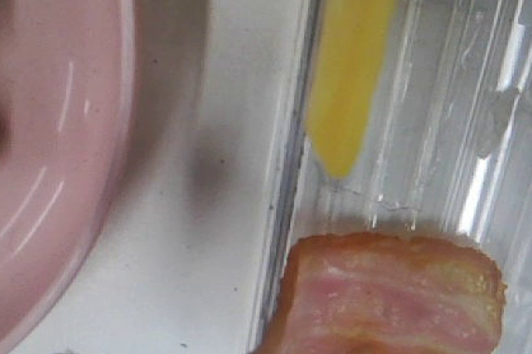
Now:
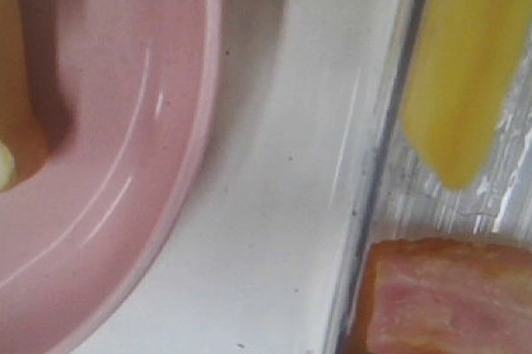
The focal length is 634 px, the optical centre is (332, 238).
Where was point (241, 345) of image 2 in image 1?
[183, 345]
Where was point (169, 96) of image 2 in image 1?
[97, 103]
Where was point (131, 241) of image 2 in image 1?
[65, 243]
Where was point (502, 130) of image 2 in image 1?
[420, 129]
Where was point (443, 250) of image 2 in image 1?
[371, 244]
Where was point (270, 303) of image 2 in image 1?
[210, 302]
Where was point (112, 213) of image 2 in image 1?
[47, 218]
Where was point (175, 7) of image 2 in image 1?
[97, 18]
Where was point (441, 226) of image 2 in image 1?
[368, 220]
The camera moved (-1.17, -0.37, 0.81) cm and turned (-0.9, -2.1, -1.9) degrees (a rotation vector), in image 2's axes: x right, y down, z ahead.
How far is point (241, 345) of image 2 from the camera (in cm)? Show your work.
In image 1: (183, 345)
Lens distortion: small
With the camera's turn undone = (183, 345) rotated by (0.9, 2.1, 1.9) degrees = (204, 329)
Shift in x = 204 - 241 = -37 px
Pixels from centre = 204 - 332 = -128 px
Depth = (focal length × move right - pixels from centre × move ahead) / shift = (634 × (-1.17) - (-128) × 0.81) / (-37) = (-741.78 - (-103.68)) / (-37) = -638.1 / (-37) = 17.2 cm
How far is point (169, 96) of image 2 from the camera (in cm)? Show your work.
In image 1: (97, 103)
Lens distortion: small
With the camera's turn undone = (97, 103) rotated by (0.9, 2.1, 1.9) degrees = (127, 87)
Shift in x = 127 - 169 = -42 px
Pixels from centre = 127 - 332 = -205 px
Depth = (focal length × move right - pixels from centre × move ahead) / shift = (634 × (-1.17) - (-205) × 0.81) / (-42) = (-741.78 - (-166.05)) / (-42) = -575.73 / (-42) = 13.7 cm
